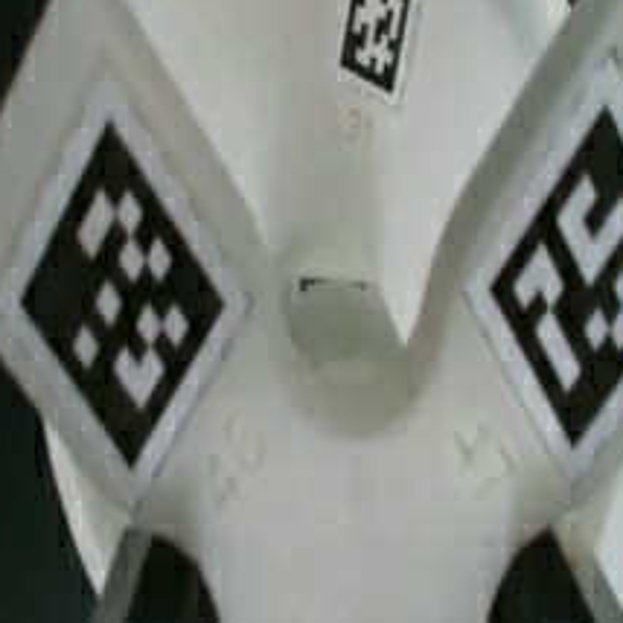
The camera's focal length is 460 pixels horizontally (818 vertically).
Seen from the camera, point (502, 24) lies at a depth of 0.16 m.
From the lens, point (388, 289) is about 0.18 m away.
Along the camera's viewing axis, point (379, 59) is 0.17 m out.
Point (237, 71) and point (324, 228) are 0.04 m apart.
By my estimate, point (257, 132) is 0.17 m from the camera.
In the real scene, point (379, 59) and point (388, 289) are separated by 0.05 m, point to point.
